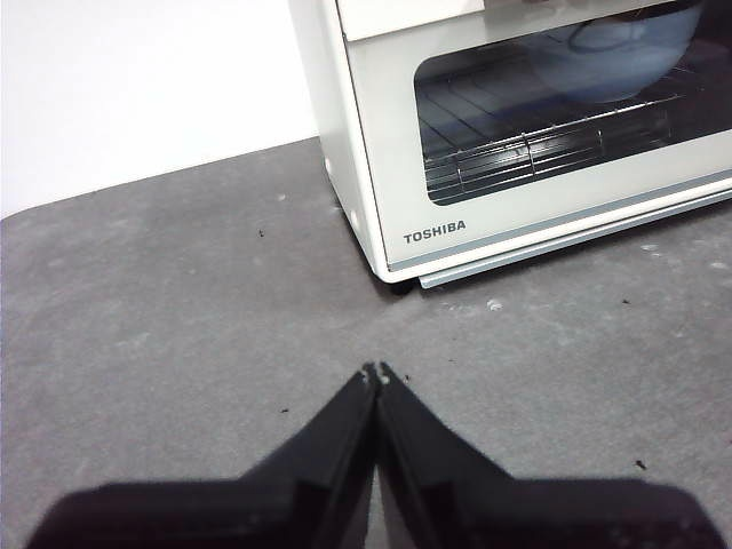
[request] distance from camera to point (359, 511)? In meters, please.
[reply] approximately 0.099 m
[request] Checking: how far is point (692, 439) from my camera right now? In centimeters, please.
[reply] approximately 23.7 cm
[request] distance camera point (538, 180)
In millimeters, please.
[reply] approximately 334 mm
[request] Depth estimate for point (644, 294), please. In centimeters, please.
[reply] approximately 32.8 cm
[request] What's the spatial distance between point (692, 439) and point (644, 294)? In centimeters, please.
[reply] approximately 11.3 cm
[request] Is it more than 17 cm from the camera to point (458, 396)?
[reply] yes
